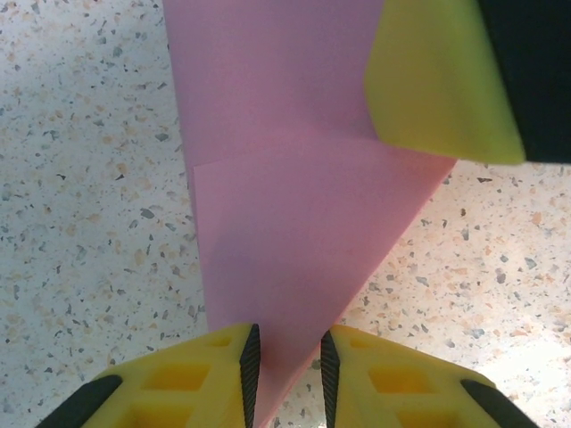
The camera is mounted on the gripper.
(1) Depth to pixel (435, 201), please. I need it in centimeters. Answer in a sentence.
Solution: From where the picture was taken, pixel (435, 201) is about 10.9 centimeters away.
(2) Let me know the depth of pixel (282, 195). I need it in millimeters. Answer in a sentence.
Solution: Pixel (282, 195) has a depth from the camera of 104 millimeters.
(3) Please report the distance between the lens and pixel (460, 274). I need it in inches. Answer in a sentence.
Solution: Looking through the camera, pixel (460, 274) is about 4.2 inches away.
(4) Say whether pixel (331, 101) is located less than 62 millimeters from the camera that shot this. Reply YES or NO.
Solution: NO
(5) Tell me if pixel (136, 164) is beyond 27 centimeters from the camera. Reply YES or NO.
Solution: NO
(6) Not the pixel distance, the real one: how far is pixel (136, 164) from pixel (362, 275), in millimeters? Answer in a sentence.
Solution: Pixel (136, 164) and pixel (362, 275) sit about 83 millimeters from each other.
